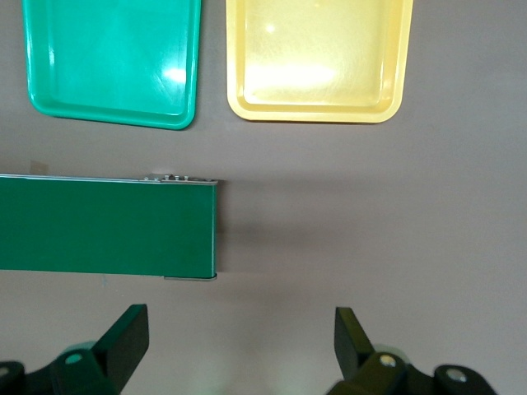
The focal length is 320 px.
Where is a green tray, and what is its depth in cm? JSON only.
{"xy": [111, 60], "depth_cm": 49.2}
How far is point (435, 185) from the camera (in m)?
0.539
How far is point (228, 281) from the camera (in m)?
0.581
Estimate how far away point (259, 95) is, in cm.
50.4
